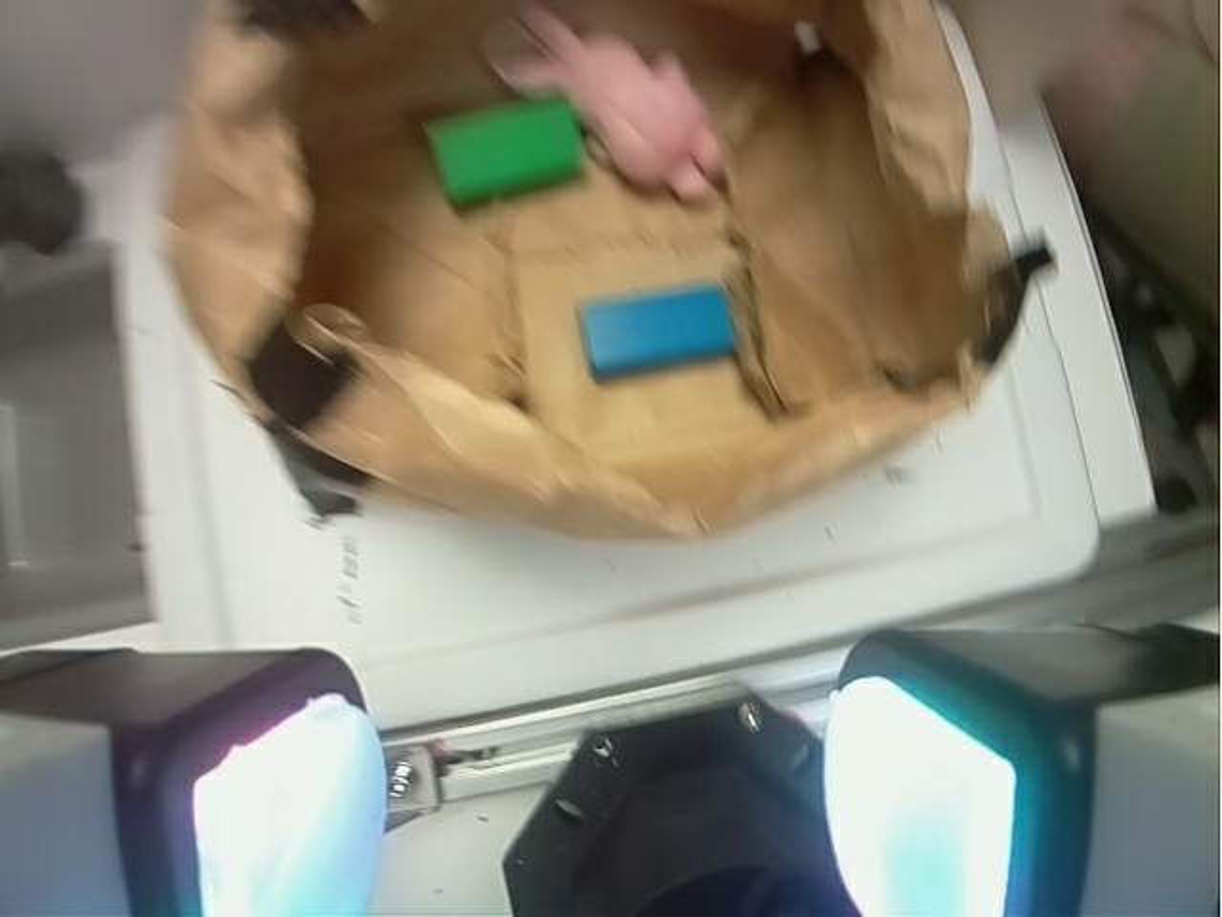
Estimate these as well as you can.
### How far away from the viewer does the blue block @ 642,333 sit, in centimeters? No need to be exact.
26 centimeters

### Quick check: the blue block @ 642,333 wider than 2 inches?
No

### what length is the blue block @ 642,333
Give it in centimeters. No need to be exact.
6 centimeters

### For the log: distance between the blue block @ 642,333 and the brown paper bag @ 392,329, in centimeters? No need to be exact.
11 centimeters

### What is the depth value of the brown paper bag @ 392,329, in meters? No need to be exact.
0.27 meters

